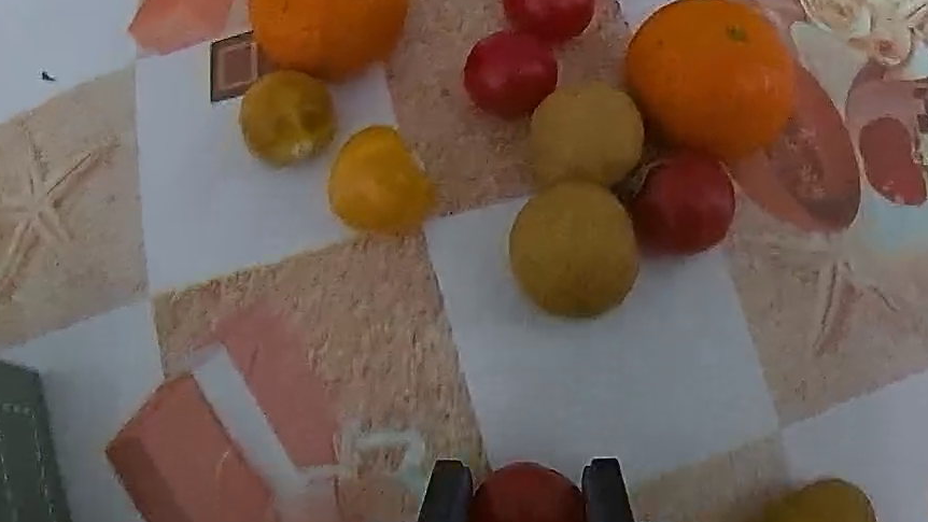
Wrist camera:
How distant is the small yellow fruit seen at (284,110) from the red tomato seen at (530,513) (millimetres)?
93
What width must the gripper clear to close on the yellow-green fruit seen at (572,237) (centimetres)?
2.4
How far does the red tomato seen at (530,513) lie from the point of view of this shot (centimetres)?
11.2
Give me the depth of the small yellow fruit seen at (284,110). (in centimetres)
12.7
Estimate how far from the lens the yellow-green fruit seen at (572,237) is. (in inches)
4.8
